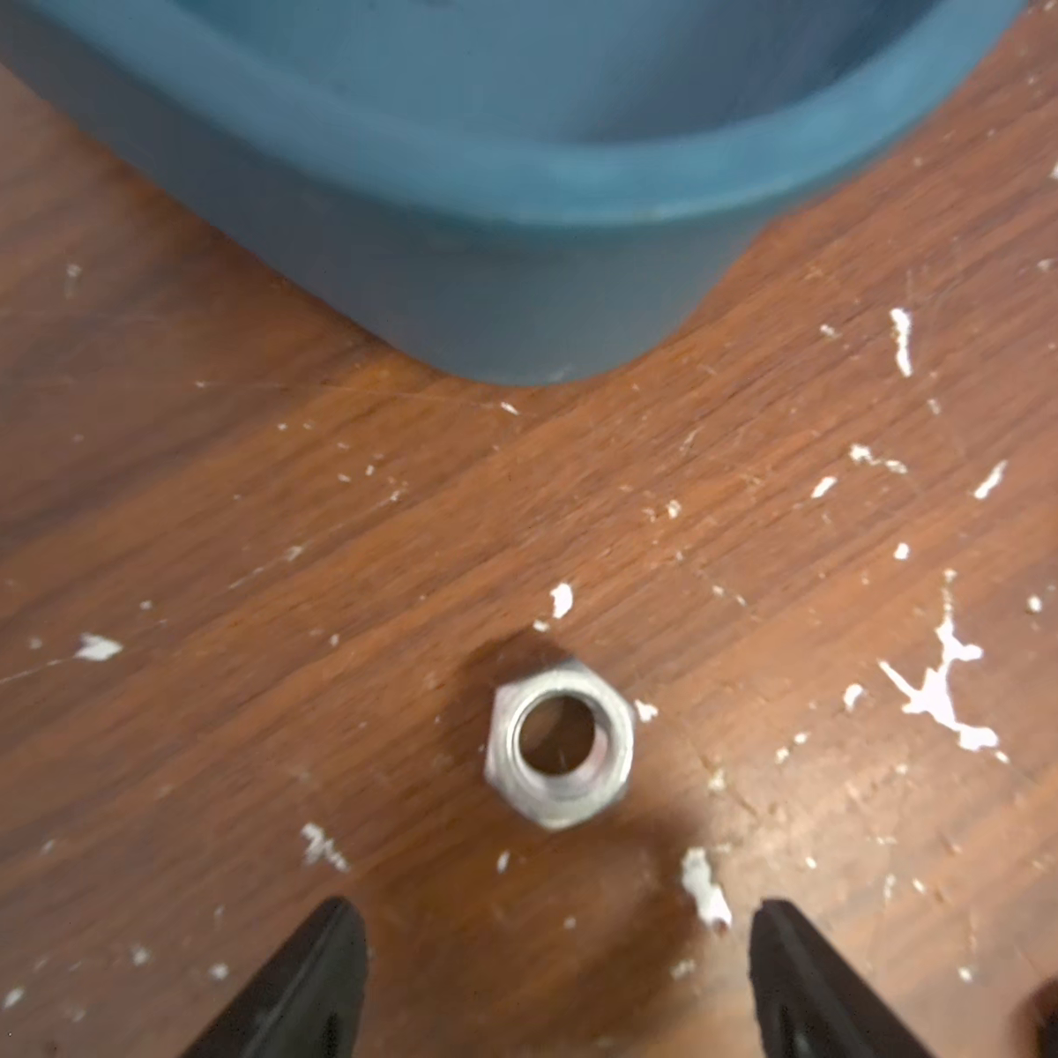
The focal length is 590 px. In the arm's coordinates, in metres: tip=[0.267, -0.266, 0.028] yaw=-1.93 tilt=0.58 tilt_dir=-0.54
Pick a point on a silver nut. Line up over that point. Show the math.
Silver nut: pixel (557, 802)
Spot straight below the gripper: (545, 892)
Offset right in the picture: about 0.002 m
Offset up in the picture: about 0.016 m
Picture right, in the arm's axes = (cos(yaw), sin(yaw)) = (cos(-1.93), sin(-1.93)) = (-0.352, -0.936)
Picture up, in the arm's axes = (-sin(yaw), cos(yaw)) = (0.936, -0.352)
Move = offset right * picture right + offset up * picture up = 0.002 * (-0.352, -0.936) + 0.016 * (0.936, -0.352) = (0.014, -0.008) m
Target = tip + move = (0.267, -0.266) + (0.014, -0.008) = (0.281, -0.274) m
Length of the move = sqrt(0.014^2 + (-0.008)^2) = 0.016 m
Lined up before the move (within 0.02 m)? 0.016 < 0.02, so yes
